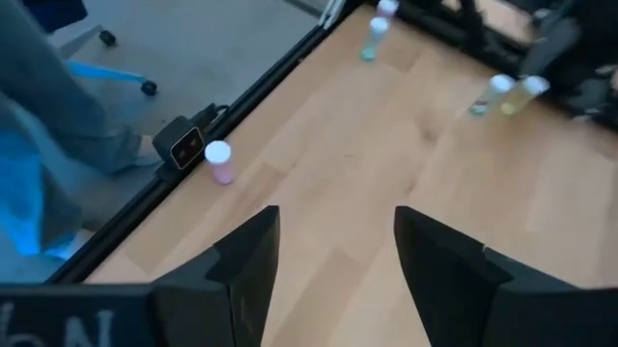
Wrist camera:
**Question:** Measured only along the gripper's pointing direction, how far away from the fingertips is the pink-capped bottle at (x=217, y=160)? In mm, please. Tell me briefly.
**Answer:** Approximately 214 mm.

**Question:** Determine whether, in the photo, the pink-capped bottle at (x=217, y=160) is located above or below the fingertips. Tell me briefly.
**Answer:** The pink-capped bottle at (x=217, y=160) appears above the fingertips in the photo.

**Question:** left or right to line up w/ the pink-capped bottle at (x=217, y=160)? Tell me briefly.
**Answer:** It's left for the pink-capped bottle at (x=217, y=160).

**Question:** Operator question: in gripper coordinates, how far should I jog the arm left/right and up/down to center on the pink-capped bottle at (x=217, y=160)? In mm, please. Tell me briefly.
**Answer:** Shift 104 mm to the left and 46 mm down.

